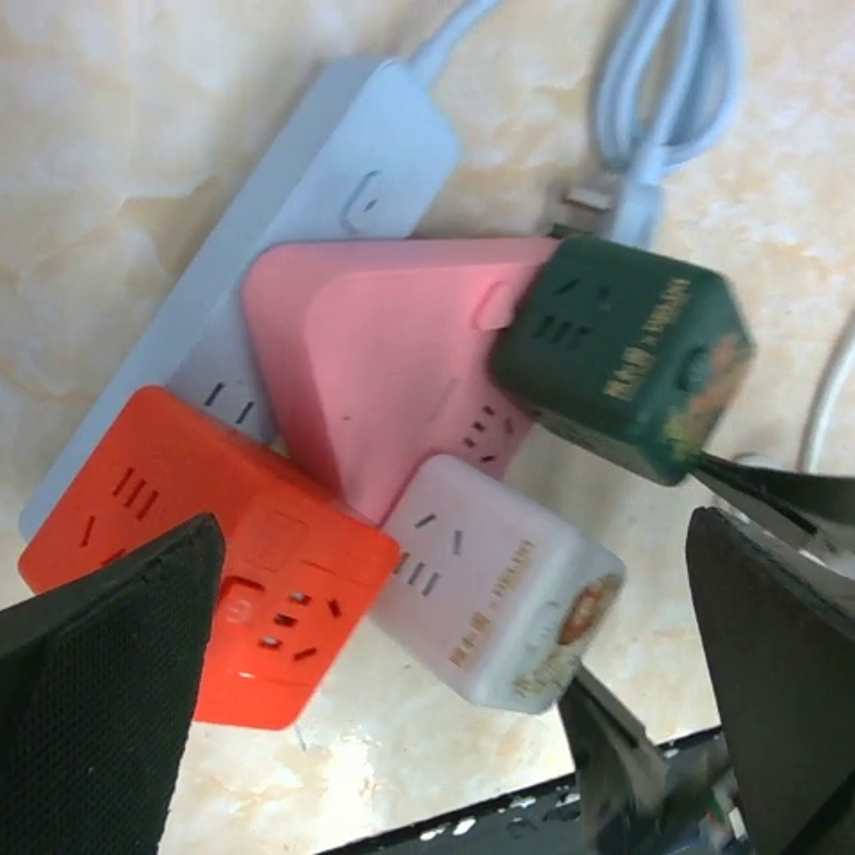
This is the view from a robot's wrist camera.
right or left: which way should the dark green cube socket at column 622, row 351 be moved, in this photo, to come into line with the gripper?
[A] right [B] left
[B]

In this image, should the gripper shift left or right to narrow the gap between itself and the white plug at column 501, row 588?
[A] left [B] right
[B]

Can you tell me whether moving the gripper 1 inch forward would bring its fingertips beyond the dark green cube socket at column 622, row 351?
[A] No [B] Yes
[A]

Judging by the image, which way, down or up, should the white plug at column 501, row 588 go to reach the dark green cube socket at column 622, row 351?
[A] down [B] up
[B]

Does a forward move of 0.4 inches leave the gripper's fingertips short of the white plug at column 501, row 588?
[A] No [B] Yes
[B]

